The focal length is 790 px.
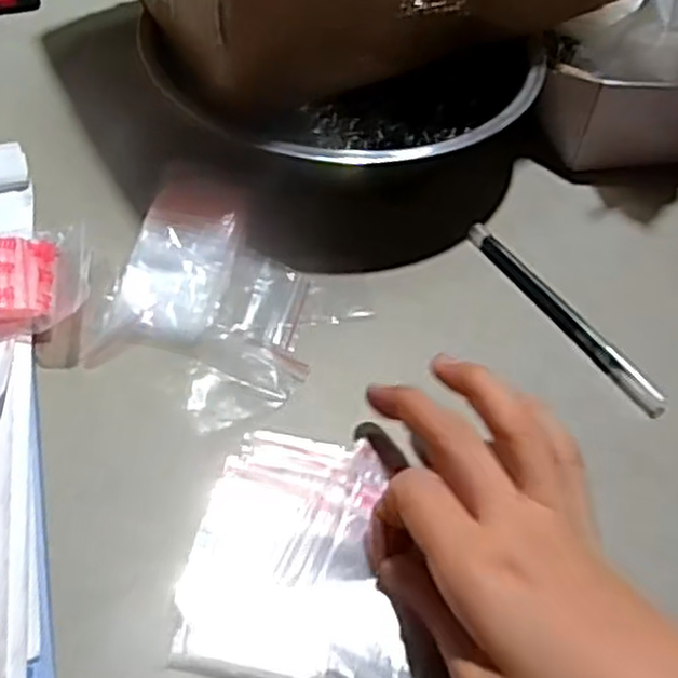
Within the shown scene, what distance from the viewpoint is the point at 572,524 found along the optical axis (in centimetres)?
32.8

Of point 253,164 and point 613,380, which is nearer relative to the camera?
point 613,380

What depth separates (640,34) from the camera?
1.654ft

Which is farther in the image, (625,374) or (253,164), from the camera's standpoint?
(253,164)

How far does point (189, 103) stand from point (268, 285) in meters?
0.12

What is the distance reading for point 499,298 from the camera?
45.7 cm

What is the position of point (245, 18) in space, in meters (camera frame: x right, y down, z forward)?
(-0.047, -0.164, 0.381)

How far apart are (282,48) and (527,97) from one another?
150mm

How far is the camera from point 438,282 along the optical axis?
45.7 cm

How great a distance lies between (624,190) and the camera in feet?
1.74

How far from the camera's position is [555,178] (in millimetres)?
520

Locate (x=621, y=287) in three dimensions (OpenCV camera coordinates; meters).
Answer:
(0.159, -0.033, 0.471)

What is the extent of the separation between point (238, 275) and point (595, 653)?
0.804 feet

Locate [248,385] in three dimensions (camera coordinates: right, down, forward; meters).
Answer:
(-0.047, 0.021, 0.406)

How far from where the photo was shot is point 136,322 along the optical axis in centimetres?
41.2

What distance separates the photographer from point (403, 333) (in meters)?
0.43

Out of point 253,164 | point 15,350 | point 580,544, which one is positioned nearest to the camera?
point 580,544

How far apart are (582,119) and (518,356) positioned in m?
0.17

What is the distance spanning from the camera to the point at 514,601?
29.5cm

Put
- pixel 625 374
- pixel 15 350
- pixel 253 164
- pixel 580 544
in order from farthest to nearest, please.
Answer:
pixel 253 164 → pixel 625 374 → pixel 15 350 → pixel 580 544

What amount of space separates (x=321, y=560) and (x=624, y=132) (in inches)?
12.83

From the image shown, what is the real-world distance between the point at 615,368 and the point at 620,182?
159mm
